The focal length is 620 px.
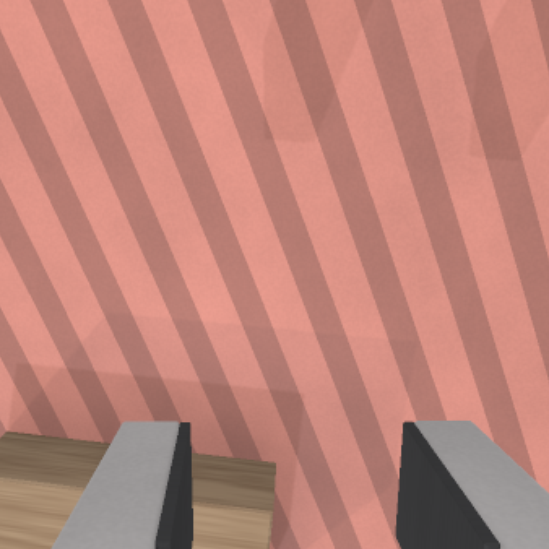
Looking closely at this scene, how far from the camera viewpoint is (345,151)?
153 mm

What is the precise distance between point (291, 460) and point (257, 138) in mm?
87

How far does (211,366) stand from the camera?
16.6 cm

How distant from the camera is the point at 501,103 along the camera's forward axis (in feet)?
0.491

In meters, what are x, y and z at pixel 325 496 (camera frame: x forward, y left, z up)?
(0.174, -0.015, -0.063)

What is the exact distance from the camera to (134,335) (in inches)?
6.49

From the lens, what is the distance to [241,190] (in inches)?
6.12

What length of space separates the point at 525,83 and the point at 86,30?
10.0 cm

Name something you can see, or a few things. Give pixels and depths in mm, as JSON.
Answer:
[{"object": "block", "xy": [52, 481], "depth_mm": 150}]

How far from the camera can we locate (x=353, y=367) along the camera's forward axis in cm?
16.5

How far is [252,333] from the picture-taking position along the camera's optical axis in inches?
6.44

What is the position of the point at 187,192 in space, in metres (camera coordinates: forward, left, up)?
(0.156, 0.022, 0.020)

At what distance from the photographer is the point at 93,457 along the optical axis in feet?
0.536
